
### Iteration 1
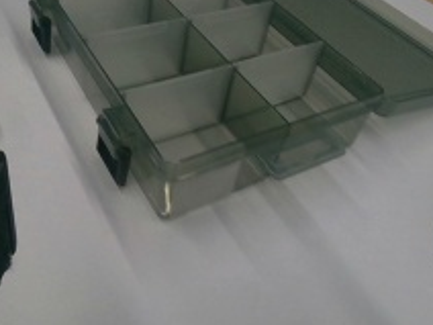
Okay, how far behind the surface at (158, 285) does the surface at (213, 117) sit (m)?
0.060 meters
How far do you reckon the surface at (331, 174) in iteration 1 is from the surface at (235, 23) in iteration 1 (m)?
0.110 meters
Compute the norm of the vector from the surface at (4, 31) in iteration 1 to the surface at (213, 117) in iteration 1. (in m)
0.159 meters

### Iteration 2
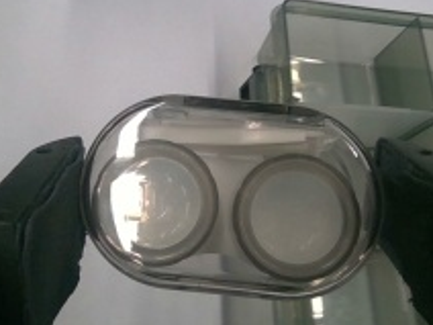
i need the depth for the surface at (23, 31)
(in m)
0.201 meters
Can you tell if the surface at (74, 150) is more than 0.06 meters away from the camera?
yes
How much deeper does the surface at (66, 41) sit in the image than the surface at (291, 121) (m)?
0.121 meters
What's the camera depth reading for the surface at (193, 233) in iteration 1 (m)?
0.206 meters
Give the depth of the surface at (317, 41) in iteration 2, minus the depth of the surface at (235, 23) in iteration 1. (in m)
-0.061 meters
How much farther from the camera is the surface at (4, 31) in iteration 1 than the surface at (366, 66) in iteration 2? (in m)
0.051 meters
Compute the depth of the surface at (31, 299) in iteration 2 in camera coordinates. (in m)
0.066 meters
